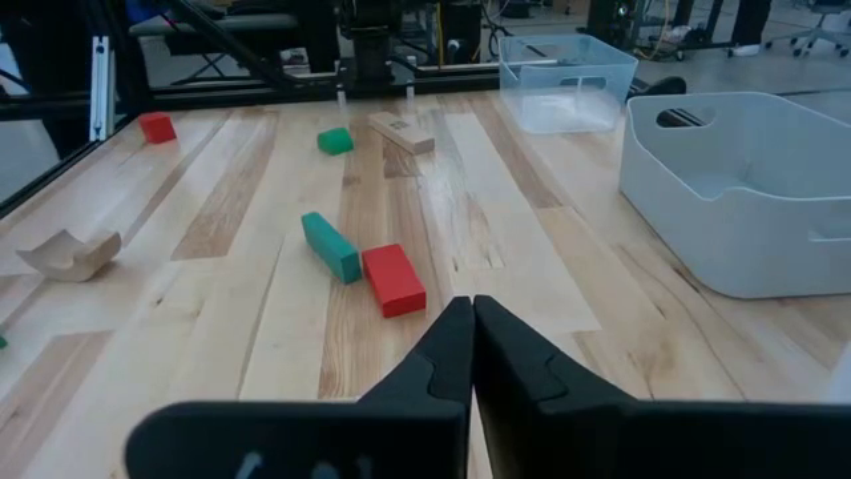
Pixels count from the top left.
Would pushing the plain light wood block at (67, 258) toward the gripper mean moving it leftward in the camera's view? no
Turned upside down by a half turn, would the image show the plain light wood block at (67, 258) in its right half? yes
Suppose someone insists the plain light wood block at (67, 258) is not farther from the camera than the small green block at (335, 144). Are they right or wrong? right
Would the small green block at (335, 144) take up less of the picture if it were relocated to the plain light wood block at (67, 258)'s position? no
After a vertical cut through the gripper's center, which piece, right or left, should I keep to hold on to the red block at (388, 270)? left
